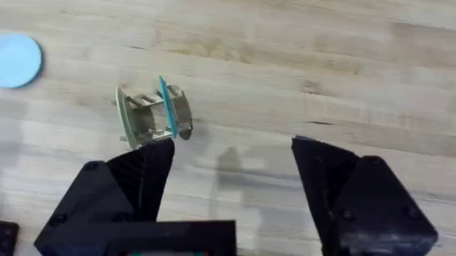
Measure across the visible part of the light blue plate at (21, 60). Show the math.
True span ≈ 10.8 cm
Opposite edges: (21, 34), (21, 85)
Span in pixels = 85 - 34 = 51 px
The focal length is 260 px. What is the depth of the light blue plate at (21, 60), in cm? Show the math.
Depth = focal length * true span / span in pixels = 260 * 10.8 / 51 = 55.1 cm
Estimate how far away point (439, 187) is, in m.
0.52
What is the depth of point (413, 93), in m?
0.54
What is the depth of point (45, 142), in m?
0.52
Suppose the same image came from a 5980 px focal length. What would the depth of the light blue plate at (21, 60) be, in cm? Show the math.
Depth = focal length * true span / span in pixels = 5980 * 10.8 / 51 = 1266.4 cm
